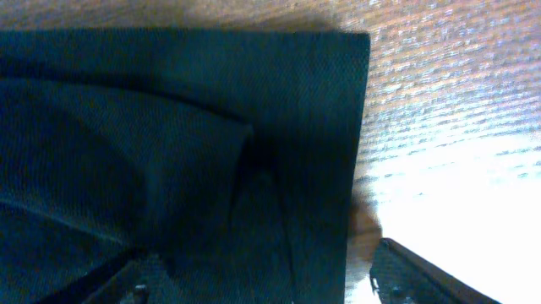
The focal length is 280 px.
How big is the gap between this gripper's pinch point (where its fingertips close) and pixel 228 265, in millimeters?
17

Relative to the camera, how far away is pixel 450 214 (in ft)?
0.306

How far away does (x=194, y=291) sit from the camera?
102 millimetres

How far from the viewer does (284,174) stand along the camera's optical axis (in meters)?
0.095

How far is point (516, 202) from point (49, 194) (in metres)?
0.155

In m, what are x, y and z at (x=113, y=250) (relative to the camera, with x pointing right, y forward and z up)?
(-0.058, 0.102, -0.037)

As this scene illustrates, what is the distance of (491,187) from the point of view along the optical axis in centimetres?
9.0

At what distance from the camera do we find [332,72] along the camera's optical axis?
8.7 centimetres

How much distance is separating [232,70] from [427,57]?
63 mm

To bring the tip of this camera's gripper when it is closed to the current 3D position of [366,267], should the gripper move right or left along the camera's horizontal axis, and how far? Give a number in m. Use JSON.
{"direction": "right", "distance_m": 0.036}

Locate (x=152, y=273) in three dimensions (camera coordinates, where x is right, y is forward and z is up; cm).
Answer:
(-3.7, 8.6, -3.9)

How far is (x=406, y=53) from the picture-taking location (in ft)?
0.287

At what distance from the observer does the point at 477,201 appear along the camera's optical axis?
9.1 centimetres

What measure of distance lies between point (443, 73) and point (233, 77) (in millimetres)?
68

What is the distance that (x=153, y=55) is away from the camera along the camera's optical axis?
0.093 meters

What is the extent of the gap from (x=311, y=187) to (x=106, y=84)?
0.262 feet

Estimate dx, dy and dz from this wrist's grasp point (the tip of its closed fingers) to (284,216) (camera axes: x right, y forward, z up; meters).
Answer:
(0.006, 0.002, 0.012)

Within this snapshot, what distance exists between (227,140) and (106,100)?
43mm

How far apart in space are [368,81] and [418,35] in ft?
0.067

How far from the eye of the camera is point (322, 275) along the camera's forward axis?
9.9cm

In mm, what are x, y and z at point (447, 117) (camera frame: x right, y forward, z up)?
(59, 89, 11)
